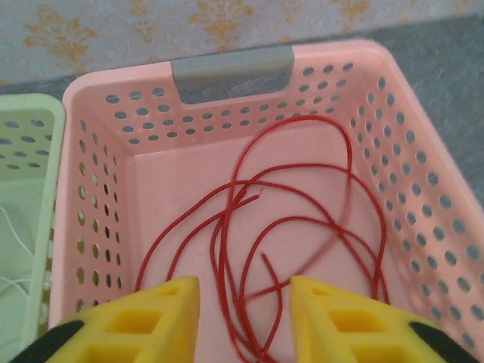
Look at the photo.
(1) The pink basket at column 151, row 125 - up or down from the gripper's centerline in the wrist image?
Solution: up
(2) Would you say the pink basket at column 151, row 125 is left or right of the gripper?
Solution: left
(3) What's the forward offset of the pink basket at column 151, row 125 from the fingertips along the tool axis? (Unit: centimetres)
Solution: 14.7 cm
